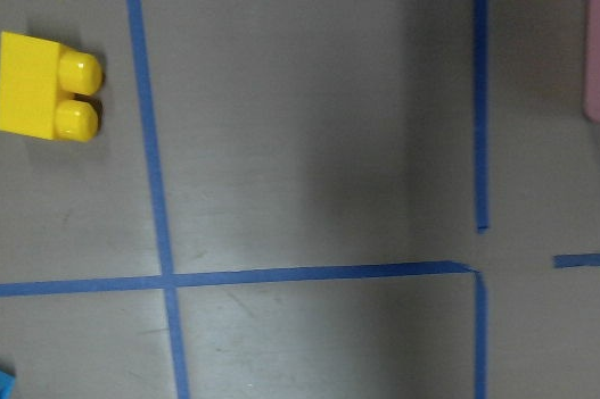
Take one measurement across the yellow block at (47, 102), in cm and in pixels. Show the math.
True size ≈ 6.3 cm
Opposite edges: (45, 137), (52, 41)
Size in the image = √((52 − 45)² + (137 − 41)²) = 96 px
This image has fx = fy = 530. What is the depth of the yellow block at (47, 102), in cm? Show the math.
Depth = focal length × true size / size in the image = 530 × 6.3 / 96 = 34.8 cm
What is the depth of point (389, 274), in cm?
41.1
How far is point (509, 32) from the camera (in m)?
0.37
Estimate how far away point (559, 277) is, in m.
0.41
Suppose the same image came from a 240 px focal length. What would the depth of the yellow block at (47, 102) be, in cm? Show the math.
Depth = focal length × true size / size in the image = 240 × 6.3 / 96 = 15.8 cm
